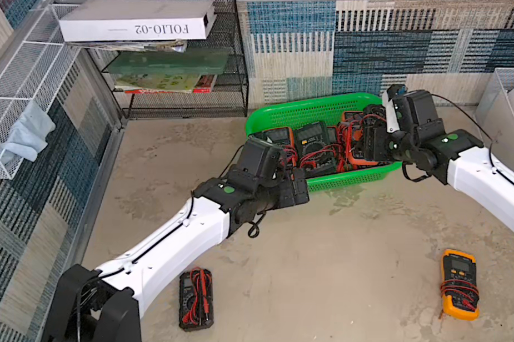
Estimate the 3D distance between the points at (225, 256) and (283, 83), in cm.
50.8
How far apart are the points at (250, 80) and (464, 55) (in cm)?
58.9
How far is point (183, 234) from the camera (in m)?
0.53
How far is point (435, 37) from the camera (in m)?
1.10
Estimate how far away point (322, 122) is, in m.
1.10
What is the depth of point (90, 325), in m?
0.47
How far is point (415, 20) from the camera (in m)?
1.06
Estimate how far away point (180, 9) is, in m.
0.87
